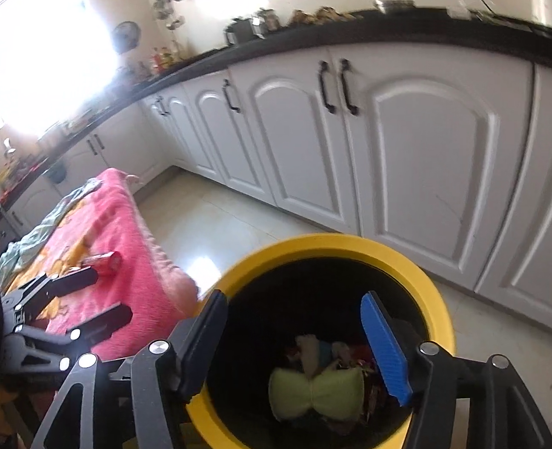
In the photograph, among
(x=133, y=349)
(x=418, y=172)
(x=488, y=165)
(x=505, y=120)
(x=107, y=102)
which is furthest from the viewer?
(x=107, y=102)

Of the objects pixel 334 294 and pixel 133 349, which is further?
pixel 334 294

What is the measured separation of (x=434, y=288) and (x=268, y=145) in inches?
28.77

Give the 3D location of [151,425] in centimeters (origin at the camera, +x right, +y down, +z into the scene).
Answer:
(-3.1, 4.8, 4.4)

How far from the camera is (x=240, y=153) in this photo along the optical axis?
1015 mm

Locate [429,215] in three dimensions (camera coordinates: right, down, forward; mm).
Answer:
(358, -23, 536)

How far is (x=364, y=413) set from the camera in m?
0.304

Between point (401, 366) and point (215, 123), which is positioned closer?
point (401, 366)

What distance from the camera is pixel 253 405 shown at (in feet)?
0.945

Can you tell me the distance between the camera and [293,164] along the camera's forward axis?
0.812 metres

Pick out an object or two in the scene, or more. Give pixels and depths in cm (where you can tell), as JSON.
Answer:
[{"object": "pale green mesh scrubber", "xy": [316, 392]}, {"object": "white cabinets", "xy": [424, 156], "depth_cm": 45.1}, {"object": "round bin", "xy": [433, 288], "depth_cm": 21.6}]

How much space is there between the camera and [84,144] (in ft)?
4.471

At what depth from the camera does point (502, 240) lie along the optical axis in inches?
15.70

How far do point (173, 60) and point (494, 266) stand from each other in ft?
7.607

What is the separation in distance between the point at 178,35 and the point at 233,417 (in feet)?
7.854

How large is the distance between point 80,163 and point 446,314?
1972mm

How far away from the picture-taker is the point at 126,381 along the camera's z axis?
0.064 meters

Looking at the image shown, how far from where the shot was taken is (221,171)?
127.0 cm
